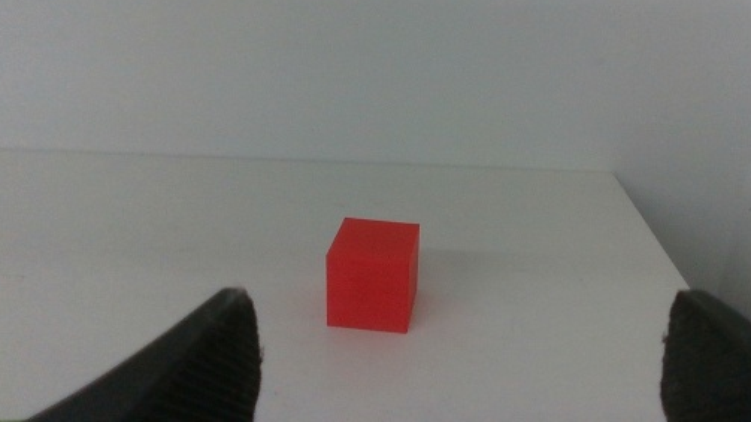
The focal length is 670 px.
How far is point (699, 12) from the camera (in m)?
0.617
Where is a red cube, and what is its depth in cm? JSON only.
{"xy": [374, 275], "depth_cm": 40.5}
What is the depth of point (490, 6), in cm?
61.1
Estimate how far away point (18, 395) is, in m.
0.342
